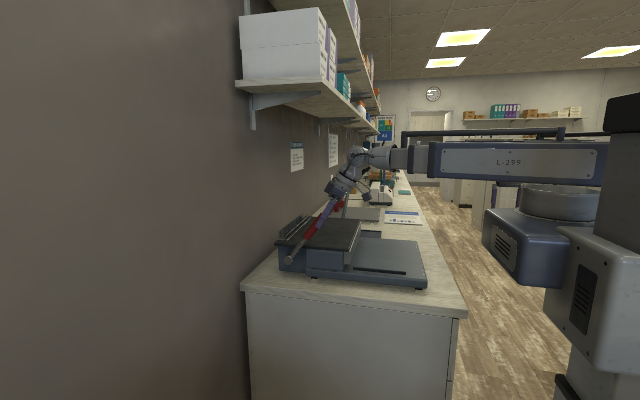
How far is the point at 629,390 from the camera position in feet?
1.28

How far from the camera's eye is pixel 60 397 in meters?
0.43

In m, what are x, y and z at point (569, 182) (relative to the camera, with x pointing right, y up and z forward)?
(0.485, 0.034, 0.557)

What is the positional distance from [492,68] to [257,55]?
5.99 metres

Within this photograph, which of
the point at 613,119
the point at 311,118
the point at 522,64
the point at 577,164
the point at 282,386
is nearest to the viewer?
the point at 613,119

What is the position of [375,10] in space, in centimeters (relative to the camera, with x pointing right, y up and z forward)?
(57.8, 197.2, 298.1)

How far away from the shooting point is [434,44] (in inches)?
157.88

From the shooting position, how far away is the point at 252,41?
0.84m

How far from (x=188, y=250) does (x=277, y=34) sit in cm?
64.1

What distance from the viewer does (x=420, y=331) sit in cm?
83.7

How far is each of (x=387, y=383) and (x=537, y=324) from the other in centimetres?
187.4

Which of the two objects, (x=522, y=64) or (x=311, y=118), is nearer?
(x=311, y=118)

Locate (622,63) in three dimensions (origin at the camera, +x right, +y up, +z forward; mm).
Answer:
(5328, 2404, 5046)

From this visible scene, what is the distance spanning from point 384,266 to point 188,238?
0.62 metres

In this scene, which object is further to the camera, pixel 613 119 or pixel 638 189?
pixel 613 119

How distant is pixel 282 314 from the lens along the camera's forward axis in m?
0.94

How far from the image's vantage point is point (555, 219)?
1.863 feet

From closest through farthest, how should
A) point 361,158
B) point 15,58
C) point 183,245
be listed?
point 15,58 → point 183,245 → point 361,158

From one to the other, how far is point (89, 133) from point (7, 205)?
0.15 meters

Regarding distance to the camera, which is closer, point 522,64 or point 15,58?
point 15,58

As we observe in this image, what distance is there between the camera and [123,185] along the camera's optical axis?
52.2cm

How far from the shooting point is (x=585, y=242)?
1.388ft

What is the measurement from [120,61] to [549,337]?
2.69m
